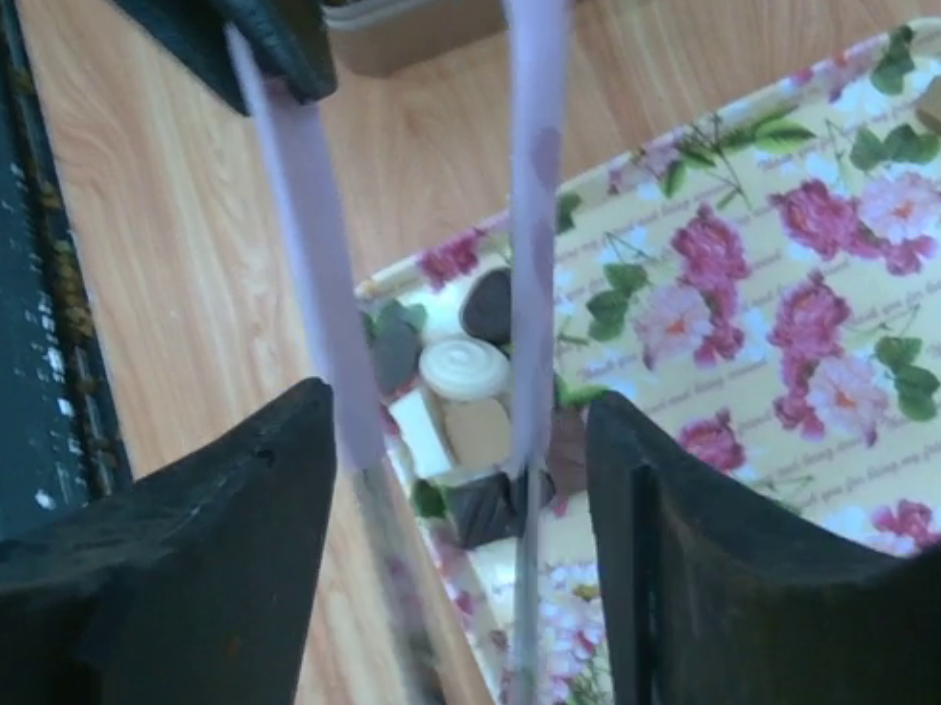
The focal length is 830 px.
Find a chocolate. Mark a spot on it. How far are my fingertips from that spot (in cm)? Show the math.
Where the fingertips would meet: at (458, 403), depth: about 14.9 cm
Chocolate: at (484, 316), depth: about 35.3 cm
Forward = object depth - fingertip depth = 35.3 - 14.9 = 20.4 cm
Right of the fingertips: about 0.3 cm
Down from the fingertips: about -1.2 cm
Distance = sqrt(forward^2 + right^2 + down^2) = sqrt(20.4^2 + 0.3^2 + (-1.2)^2) = 20.4 cm
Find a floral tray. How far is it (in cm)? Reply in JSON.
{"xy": [847, 292], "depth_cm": 34.2}
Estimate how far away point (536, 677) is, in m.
0.33
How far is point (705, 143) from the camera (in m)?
0.36
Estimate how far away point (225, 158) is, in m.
0.39
